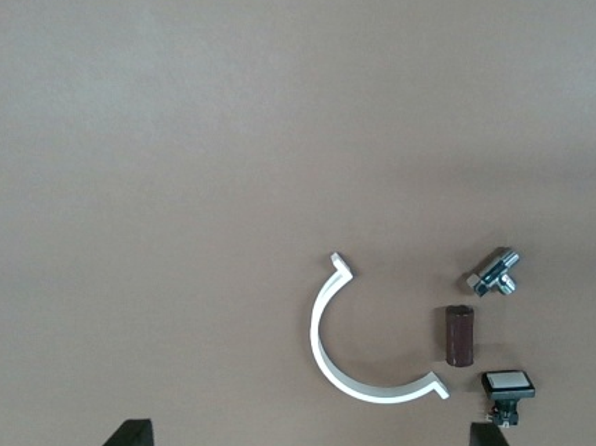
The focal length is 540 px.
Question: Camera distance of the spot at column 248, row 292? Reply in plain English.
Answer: Estimated at 0.574 metres.

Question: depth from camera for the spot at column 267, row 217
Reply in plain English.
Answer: 0.558 metres, roughly.

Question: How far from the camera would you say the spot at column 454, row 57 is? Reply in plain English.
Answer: Looks like 0.516 metres.

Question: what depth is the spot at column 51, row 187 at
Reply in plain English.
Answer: Its depth is about 0.566 metres.

